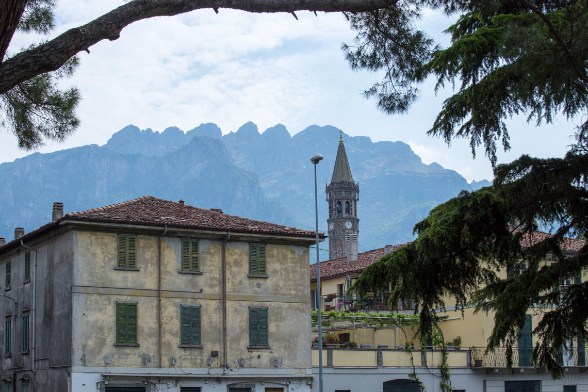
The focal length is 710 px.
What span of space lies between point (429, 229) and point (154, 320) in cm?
1586

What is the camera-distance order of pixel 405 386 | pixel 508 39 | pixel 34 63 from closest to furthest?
1. pixel 34 63
2. pixel 508 39
3. pixel 405 386

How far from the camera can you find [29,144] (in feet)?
39.2

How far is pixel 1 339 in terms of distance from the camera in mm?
30109

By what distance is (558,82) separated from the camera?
457 inches

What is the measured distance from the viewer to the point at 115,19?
29.0ft

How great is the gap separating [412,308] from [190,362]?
43.8 feet

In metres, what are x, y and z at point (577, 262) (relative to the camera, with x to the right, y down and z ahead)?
(4.98, 1.16, 12.48)

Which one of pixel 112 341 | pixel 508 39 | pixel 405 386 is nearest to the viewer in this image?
pixel 508 39

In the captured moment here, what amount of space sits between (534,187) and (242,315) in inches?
680

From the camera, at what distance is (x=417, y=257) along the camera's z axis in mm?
12750

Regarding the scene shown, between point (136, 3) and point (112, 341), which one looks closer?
point (136, 3)

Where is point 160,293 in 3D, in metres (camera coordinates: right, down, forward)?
(-4.93, 3.60, 26.30)

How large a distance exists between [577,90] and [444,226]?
318cm

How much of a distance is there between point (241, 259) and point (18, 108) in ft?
56.9

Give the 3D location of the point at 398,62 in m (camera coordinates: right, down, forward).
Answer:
(1.97, -2.52, 13.41)

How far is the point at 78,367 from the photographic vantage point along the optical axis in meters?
24.0

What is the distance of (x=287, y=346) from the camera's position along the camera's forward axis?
1109 inches

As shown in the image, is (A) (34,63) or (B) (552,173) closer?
(A) (34,63)

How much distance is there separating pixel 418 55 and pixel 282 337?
17.2 m

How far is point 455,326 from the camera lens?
34.2m

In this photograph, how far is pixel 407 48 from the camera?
1322 cm

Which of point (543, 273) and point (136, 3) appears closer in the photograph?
point (136, 3)
